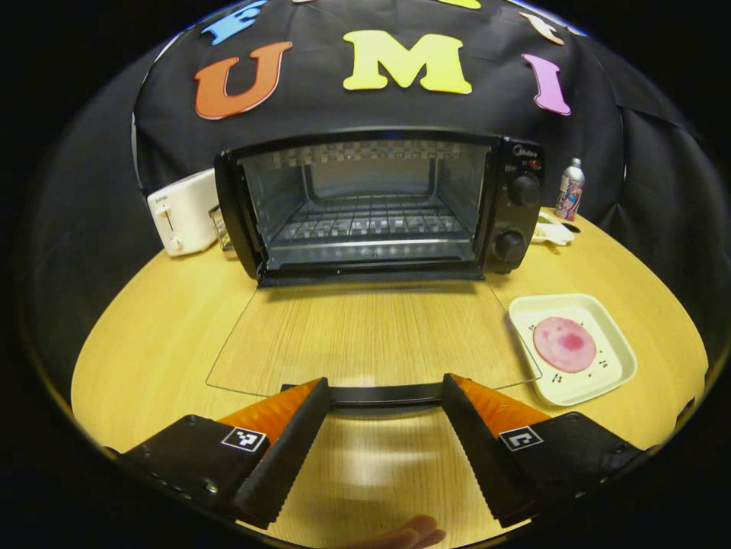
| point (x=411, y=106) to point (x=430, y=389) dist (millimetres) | 622 |
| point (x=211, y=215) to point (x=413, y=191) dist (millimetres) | 350 |
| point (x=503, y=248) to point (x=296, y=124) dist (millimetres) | 549 |
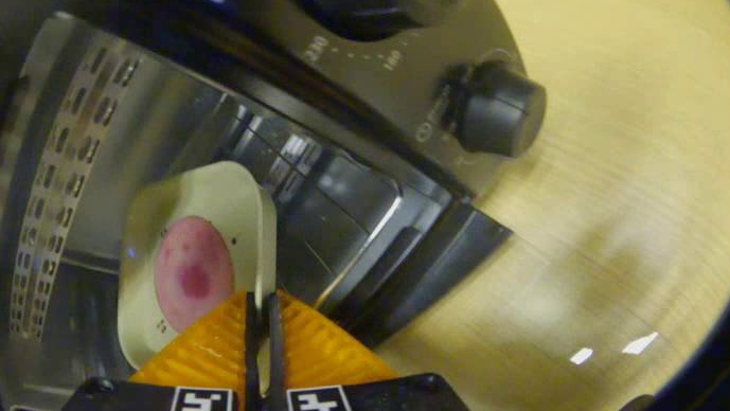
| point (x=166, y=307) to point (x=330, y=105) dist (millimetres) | 194 |
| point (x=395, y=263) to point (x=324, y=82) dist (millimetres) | 114 |
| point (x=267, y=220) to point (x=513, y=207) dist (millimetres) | 125 |
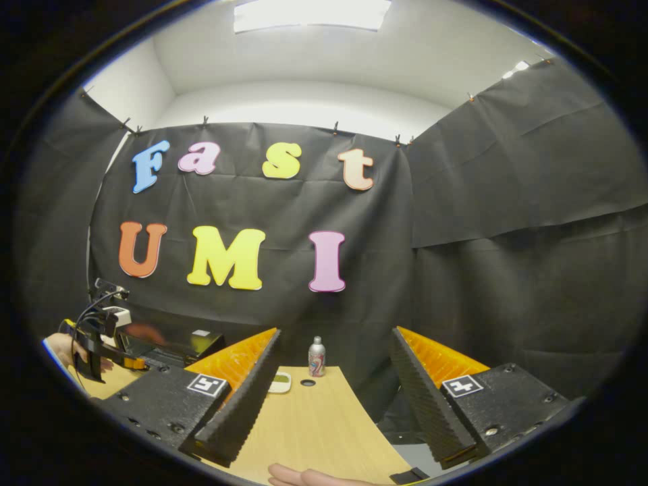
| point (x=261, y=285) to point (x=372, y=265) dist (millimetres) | 524 |
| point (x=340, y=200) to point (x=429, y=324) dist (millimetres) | 799 |
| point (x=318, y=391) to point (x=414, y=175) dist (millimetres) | 1263 |
